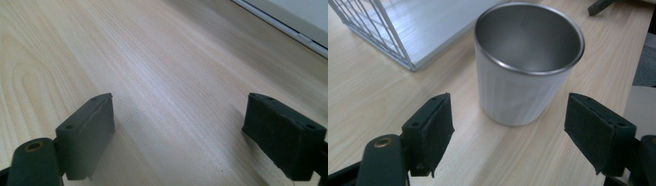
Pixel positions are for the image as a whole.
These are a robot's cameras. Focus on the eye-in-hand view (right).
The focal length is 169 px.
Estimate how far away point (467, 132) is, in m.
0.19
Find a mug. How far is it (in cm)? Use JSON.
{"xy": [525, 74], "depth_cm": 11.1}
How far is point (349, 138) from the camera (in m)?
0.18
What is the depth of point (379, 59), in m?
0.24
